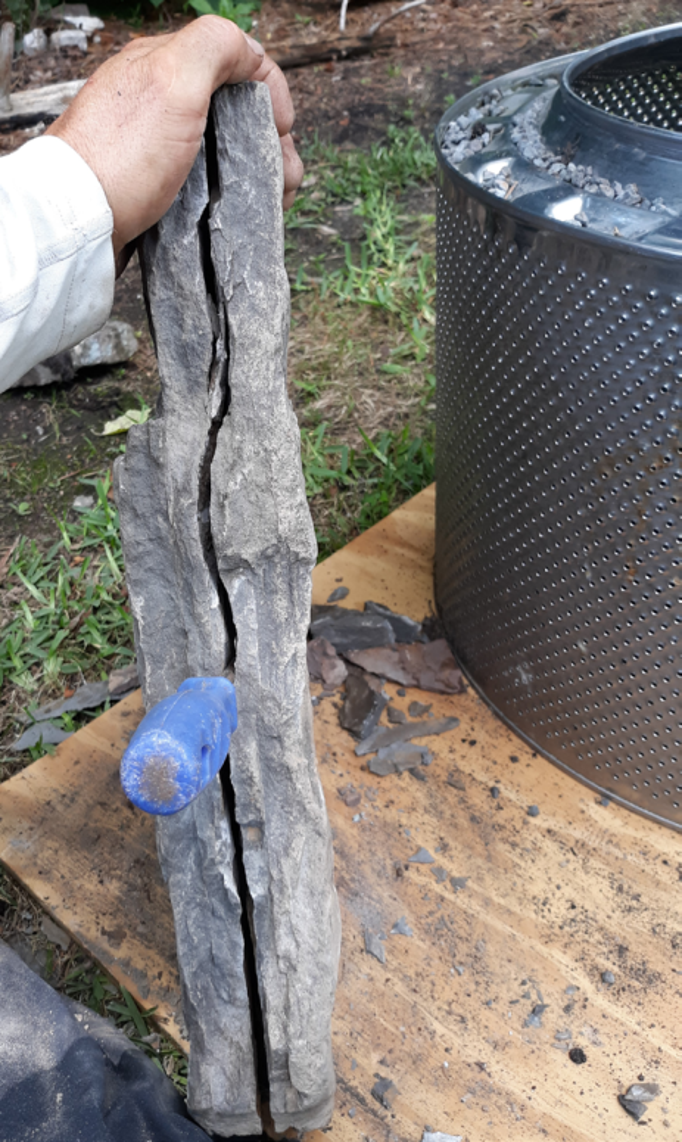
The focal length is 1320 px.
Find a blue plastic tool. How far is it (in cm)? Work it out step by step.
Position in the image: (180, 746)
Opposite edges: (137, 806), (226, 678)
Size in pixels = sqrt((226 - 137)**2 + (806 - 678)**2) = 156 px
Physical size ~ 5.9 cm
Depth = focal length * physical size / size in pixels = 1320 * 5.9 / 156 = 49.9 cm
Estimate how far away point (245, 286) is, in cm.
57.0
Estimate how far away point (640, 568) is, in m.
0.74
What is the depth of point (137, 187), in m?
0.55
